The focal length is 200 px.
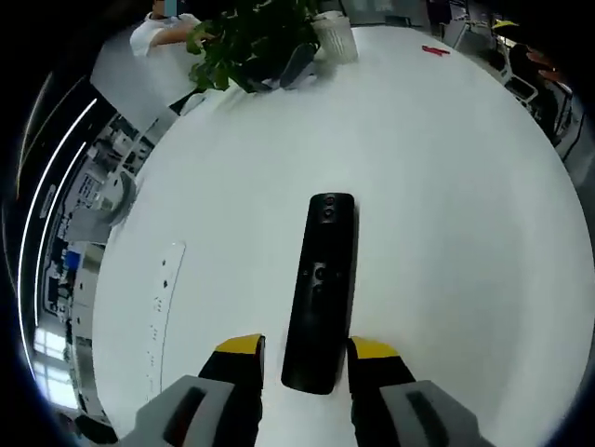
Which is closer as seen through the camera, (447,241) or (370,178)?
(447,241)

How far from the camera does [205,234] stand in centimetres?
21.7

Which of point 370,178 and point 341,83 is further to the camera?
point 341,83

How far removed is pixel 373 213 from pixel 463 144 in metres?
0.148

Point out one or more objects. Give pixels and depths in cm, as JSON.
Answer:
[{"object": "remote", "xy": [321, 289], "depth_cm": 13.0}]

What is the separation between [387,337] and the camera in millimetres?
118

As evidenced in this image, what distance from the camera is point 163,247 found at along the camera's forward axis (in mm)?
245

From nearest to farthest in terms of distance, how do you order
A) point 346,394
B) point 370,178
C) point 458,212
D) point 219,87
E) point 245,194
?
point 346,394, point 458,212, point 370,178, point 245,194, point 219,87

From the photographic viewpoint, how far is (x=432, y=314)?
112 mm

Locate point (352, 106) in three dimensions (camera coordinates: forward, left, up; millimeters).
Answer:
(227, -63, 186)

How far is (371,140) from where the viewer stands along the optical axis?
0.191 metres

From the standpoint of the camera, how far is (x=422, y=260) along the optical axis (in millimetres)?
130

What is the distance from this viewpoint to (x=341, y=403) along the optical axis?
0.348 ft

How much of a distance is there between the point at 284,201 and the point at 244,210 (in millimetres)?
48

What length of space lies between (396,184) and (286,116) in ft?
0.684

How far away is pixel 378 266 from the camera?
0.458ft

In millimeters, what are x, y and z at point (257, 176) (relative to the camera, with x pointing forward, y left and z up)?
(224, 62, 75)

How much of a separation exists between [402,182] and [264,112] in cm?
28.0
